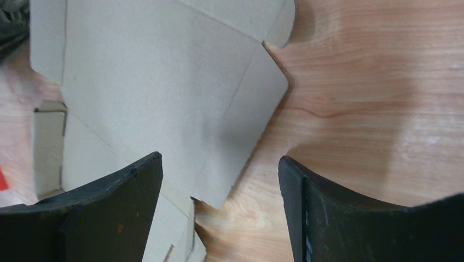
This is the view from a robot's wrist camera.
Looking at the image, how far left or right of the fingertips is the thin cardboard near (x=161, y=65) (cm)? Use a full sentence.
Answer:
The sideways correction needed to align the end effector with the thin cardboard near (x=161, y=65) is 4.6 centimeters to the left.
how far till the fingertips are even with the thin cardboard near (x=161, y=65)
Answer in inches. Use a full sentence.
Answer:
Along the tool axis, the thin cardboard near (x=161, y=65) sits beyond the tool tip by 2.7 inches.
